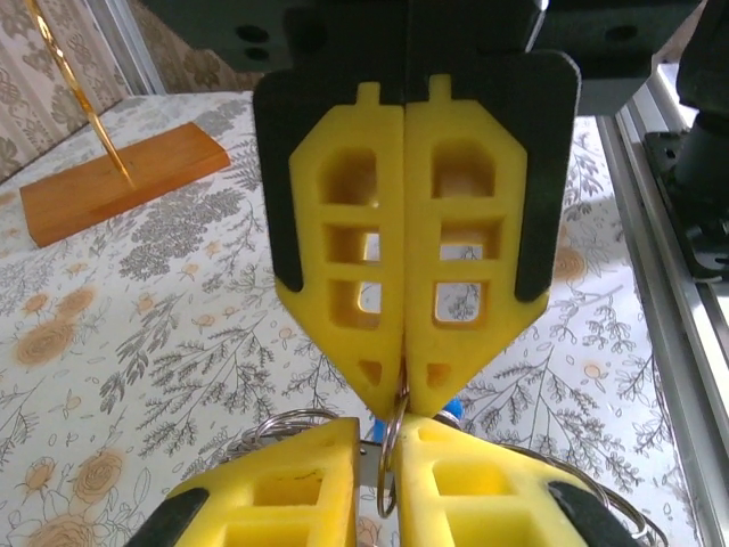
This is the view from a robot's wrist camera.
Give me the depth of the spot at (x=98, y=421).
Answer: 285 millimetres
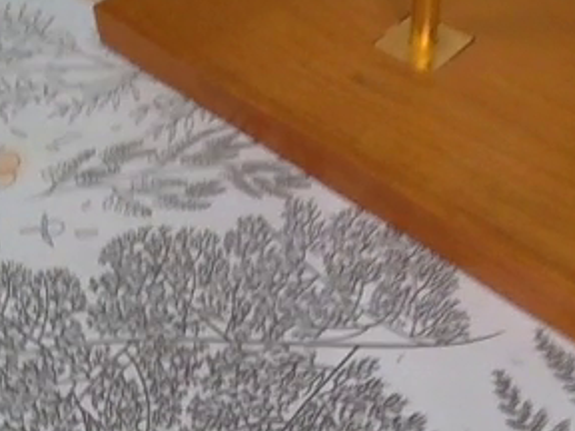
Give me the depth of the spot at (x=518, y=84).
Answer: 249 millimetres
